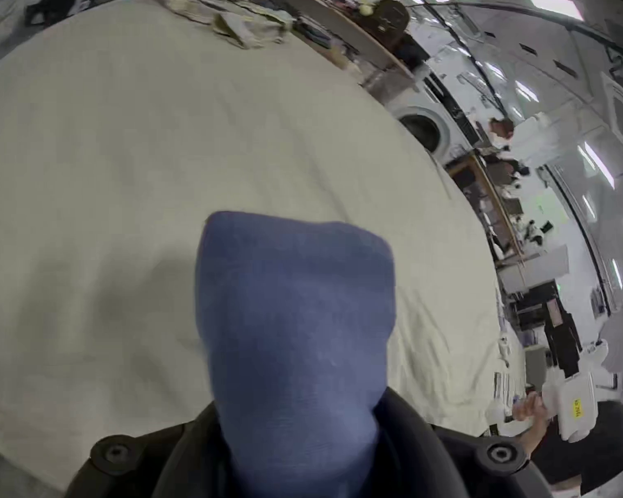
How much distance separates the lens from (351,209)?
1.165 feet

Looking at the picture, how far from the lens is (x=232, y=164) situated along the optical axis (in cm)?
24.8

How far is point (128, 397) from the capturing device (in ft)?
0.372

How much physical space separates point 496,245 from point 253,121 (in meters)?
4.726

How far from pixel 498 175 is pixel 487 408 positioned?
1.950m

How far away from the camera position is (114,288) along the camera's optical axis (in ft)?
0.448

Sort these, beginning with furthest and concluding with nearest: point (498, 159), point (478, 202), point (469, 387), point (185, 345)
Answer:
point (478, 202), point (498, 159), point (469, 387), point (185, 345)

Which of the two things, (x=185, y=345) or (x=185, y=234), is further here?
(x=185, y=234)

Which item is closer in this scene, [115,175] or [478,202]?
[115,175]

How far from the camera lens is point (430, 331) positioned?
0.389 metres

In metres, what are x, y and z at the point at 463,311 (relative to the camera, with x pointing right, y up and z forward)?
(0.419, -0.167, 0.542)

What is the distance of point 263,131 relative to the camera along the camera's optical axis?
29.9 cm

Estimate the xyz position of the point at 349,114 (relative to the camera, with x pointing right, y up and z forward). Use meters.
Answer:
(0.097, 0.337, 0.521)

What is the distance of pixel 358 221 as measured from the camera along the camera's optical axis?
1.167ft

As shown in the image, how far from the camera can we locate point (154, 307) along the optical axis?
0.153 m

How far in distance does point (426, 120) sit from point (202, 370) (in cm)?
156.1

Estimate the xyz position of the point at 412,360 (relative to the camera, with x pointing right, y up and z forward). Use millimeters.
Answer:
(167, -180, 330)

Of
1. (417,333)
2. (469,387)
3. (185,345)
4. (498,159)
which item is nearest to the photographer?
(185,345)

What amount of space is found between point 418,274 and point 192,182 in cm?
41.1

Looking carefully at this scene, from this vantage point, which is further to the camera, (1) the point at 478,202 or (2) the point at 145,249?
(1) the point at 478,202

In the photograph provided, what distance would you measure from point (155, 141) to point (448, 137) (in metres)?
1.565

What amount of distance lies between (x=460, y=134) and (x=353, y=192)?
1328mm

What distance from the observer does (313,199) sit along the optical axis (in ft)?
1.018
